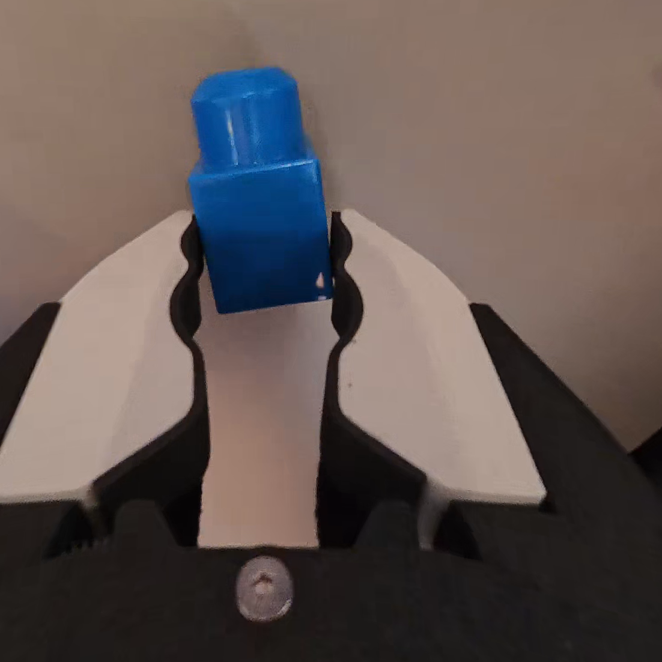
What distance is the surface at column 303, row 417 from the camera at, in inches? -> It's 8.4 in away.
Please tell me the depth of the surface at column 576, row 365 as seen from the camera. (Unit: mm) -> About 225 mm from the camera.
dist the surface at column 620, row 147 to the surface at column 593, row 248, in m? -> About 0.039 m apart.
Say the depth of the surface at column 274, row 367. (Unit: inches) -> Roughly 7.9 in from the viewpoint.
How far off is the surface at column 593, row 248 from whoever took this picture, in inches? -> About 7.9 in from the camera.
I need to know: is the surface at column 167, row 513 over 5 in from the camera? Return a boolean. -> True
